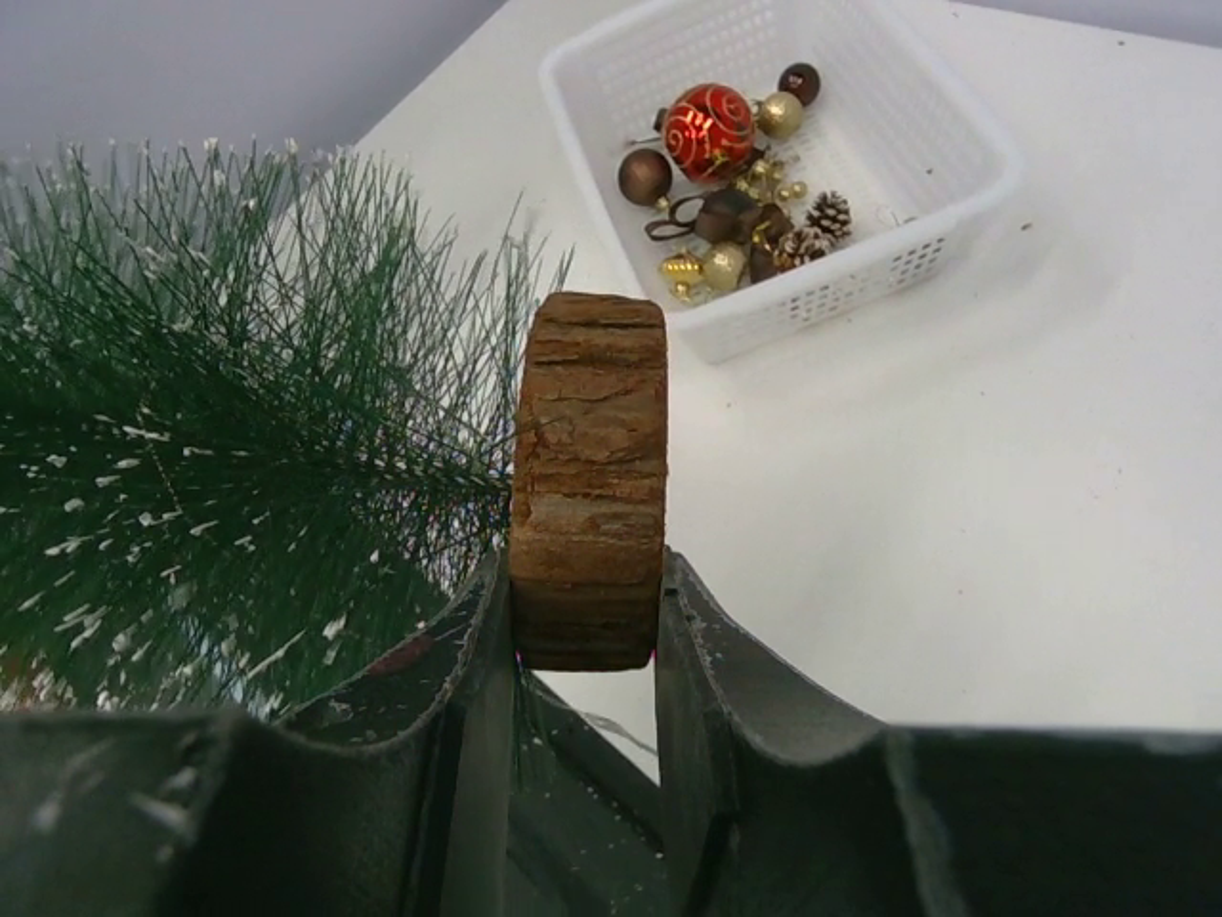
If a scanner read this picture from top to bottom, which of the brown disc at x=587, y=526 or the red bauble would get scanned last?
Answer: the brown disc
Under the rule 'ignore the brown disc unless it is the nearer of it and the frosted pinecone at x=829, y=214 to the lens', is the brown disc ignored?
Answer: no
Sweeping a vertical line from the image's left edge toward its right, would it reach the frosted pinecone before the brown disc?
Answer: no
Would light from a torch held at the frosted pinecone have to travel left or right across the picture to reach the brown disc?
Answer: left
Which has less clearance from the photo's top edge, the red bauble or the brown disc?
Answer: the red bauble
